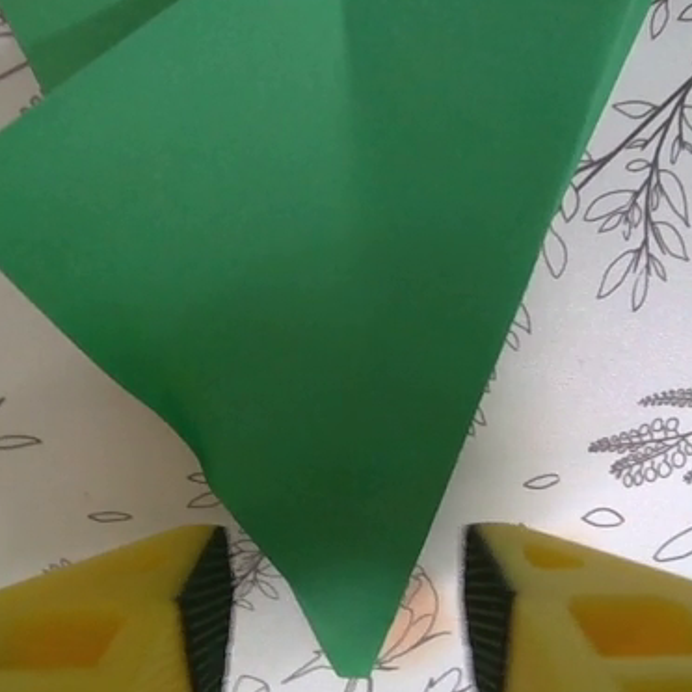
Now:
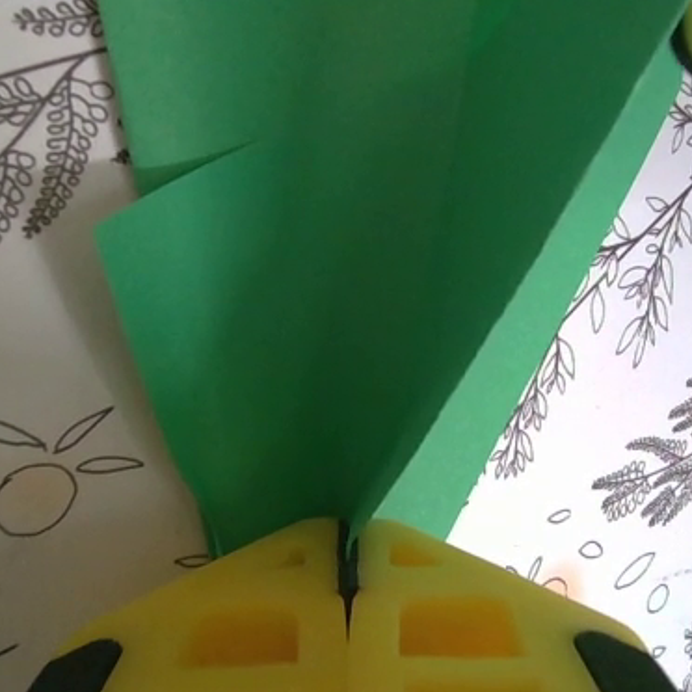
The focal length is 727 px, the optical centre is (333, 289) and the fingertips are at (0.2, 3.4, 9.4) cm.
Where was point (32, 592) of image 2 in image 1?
out of view
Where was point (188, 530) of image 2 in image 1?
[99, 490]
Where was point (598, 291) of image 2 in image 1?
[551, 230]
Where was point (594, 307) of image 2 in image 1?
[548, 250]
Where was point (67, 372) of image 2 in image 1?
out of view
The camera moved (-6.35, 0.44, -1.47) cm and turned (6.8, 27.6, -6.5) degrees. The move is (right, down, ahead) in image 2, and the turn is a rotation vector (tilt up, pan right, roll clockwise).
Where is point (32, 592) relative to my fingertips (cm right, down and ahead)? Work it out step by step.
In image 1: out of view, so can't triangulate
Depth by eye ≈ 7.7 cm
Right of the camera = (x - centre x) × depth / focal length = (32 - 333) × 7.7 / 727 = -3.2 cm
Down from the camera = (y - centre y) × depth / focal length = (592 - 289) × 7.7 / 727 = 3.2 cm
Offset = (right, down, depth) - fingertips = (-3.2, 3.2, 7.7) - (0.2, 3.4, 9.4) = (-3.4, -0.2, -1.7) cm
Would the fingertips close on that exact spot? maybe
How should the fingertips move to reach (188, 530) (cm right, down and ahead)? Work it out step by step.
In image 1: (99, 490)
Lens distortion: small
With the camera's turn undone = (99, 490) rotated by (-6.8, -27.6, 6.5) degrees = (-477, 620)
Disparity in x = -477 - 188 = -665 px
Pixels from centre = -477 - 333 = -810 px
Depth = (focal length × move right - pixels from centre × move ahead) / disparity = (727 × (-6.35) - (-810) × (-1.47)) / (-665) = (-4616.45 - 1190.7) / (-665) = -5807.15 / (-665) = 8.7 cm
Right of the camera = (x - centre x) × depth / focal length = (188 - 333) × 8.7 / 727 = -1.7 cm
Down from the camera = (y - centre y) × depth / focal length = (530 - 289) × 8.7 / 727 = 2.9 cm
Offset = (right, down, depth) - fingertips = (-1.7, 2.9, 8.7) - (0.2, 3.4, 9.4) = (-1.9, -0.5, -0.7) cm
Would the fingertips close on that exact spot? yes
